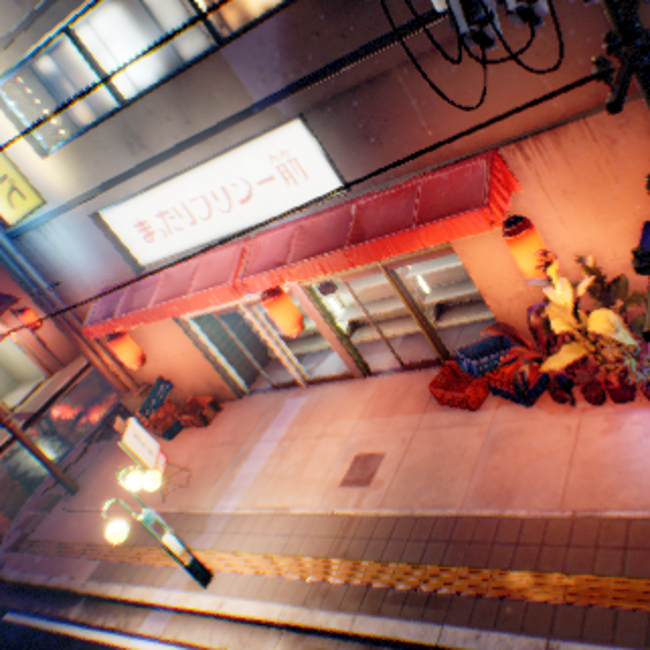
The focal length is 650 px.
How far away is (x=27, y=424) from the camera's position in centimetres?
2481

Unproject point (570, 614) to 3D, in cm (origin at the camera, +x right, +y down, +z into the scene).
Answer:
(268, 304, 732)

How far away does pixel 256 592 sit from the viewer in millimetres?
10792

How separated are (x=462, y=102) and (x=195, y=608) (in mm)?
8768

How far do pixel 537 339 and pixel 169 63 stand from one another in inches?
316

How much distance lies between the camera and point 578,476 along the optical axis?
8.50 meters

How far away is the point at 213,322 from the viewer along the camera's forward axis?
52.1 ft

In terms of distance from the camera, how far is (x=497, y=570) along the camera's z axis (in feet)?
27.2

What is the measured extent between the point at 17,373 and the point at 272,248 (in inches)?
850

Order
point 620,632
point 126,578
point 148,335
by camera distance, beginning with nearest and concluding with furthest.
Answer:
point 620,632 < point 126,578 < point 148,335

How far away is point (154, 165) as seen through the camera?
1200 centimetres

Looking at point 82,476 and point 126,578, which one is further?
point 82,476

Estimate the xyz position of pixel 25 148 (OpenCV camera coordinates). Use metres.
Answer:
(-5.89, -3.63, 13.54)

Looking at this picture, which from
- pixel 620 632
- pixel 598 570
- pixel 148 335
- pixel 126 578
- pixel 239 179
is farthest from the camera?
pixel 148 335

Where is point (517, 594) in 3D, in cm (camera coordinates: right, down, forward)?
(227, 302, 789)

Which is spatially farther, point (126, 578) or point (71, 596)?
point (71, 596)

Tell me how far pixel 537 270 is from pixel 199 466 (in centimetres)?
906

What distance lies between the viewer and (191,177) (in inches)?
477

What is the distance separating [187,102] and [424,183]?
4.28 meters

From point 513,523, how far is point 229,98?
24.2ft

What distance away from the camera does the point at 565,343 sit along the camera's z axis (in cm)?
895

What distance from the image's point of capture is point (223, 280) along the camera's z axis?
39.4ft
